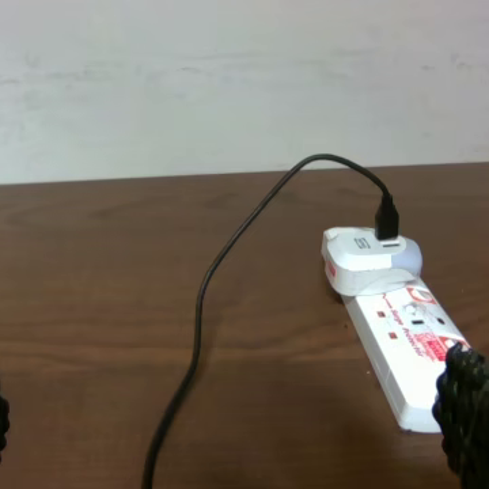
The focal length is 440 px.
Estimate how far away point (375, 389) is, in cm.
29.1
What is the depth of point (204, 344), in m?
0.335
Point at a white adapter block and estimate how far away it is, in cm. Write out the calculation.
Pixel: (405, 328)
Endpoints: (376, 371), (460, 333)
Span in the image = √((460 - 376)² + (371 - 333)²) = 92 px
True span ≈ 6.3 cm
Distance = focal length × true span / span in the image = 440 × 6.3 / 92 = 30.1 cm
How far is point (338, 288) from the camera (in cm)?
34.3
